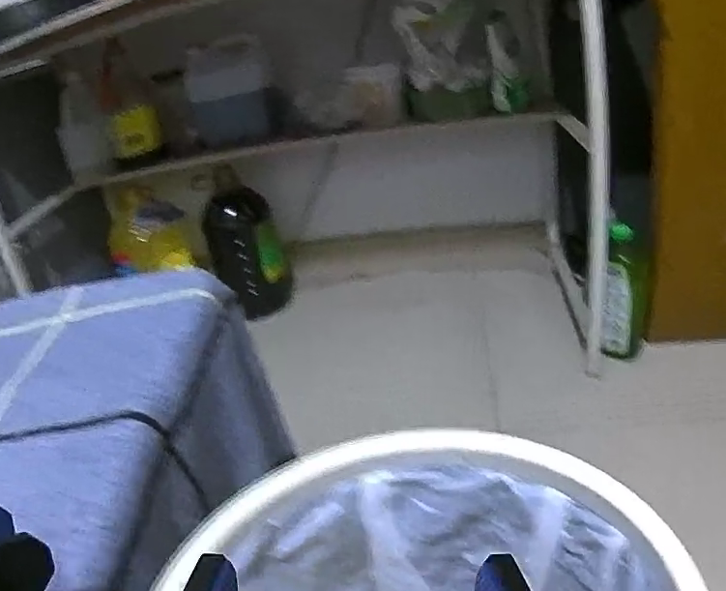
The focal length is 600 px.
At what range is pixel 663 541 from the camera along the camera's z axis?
0.702ft

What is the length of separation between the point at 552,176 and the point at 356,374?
634 millimetres

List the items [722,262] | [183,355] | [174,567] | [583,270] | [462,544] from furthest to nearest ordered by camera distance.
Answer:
[583,270] > [722,262] > [183,355] > [462,544] > [174,567]

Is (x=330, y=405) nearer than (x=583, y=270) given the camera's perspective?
Yes

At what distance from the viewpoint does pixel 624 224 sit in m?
0.934

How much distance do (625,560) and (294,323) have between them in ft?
3.490

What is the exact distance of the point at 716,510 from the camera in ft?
2.188

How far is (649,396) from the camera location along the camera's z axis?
35.07 inches

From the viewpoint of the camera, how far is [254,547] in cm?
27.0

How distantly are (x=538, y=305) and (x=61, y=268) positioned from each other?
3.261 ft

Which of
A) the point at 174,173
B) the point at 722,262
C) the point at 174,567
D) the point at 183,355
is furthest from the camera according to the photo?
the point at 174,173

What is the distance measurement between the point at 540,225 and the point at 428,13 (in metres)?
0.604

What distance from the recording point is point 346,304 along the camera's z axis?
51.04 inches

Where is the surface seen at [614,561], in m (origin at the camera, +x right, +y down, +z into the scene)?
(0.117, 0.117, 0.236)

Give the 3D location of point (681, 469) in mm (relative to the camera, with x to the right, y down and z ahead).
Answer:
(461, 229, 743)

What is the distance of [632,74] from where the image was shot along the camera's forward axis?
96.0 cm

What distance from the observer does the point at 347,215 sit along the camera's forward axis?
53.09 inches

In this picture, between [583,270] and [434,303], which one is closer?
[583,270]

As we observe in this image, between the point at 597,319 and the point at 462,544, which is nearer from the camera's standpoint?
the point at 462,544

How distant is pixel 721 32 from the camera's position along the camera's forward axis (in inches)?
29.17

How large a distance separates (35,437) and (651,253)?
3.125ft

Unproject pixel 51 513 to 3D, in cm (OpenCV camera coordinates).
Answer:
(-16.1, 10.4, 26.0)
